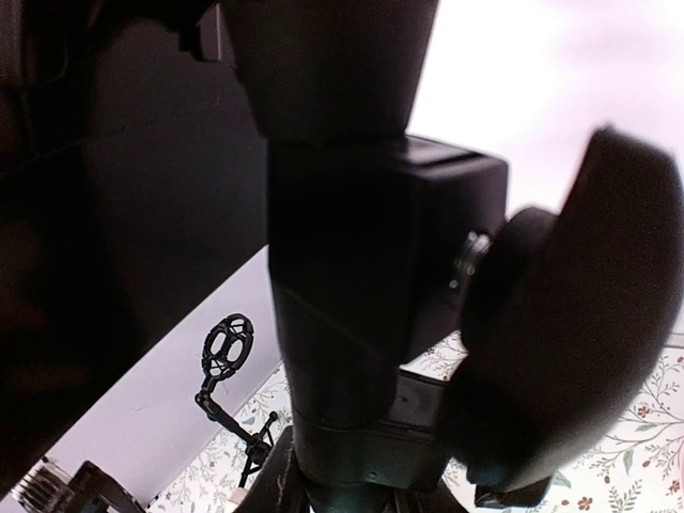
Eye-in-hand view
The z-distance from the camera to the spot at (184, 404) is 66.6 centimetres.
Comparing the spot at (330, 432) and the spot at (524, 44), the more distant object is the spot at (524, 44).
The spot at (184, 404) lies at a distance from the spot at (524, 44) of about 82.3 centimetres.
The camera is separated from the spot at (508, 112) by 36.2 centimetres.
